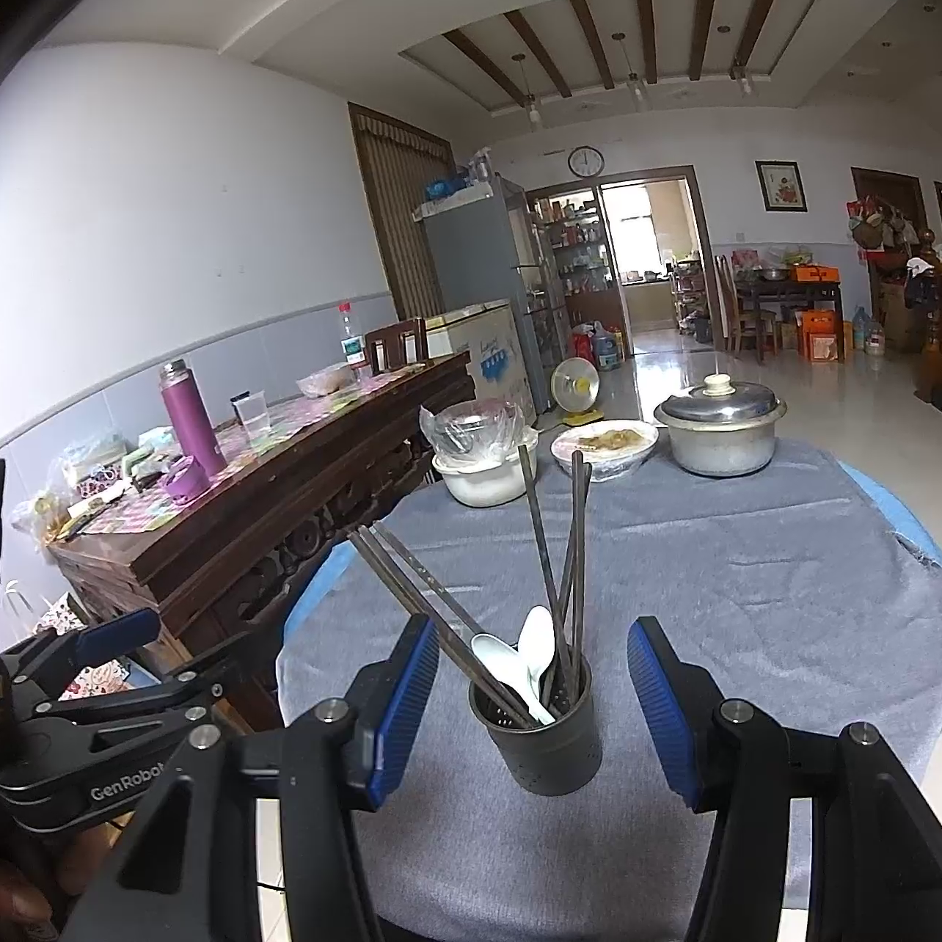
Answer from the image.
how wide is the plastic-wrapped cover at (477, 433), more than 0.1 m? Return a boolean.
True
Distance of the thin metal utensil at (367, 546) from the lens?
0.275 m.
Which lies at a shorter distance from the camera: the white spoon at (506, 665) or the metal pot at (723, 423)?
The white spoon.
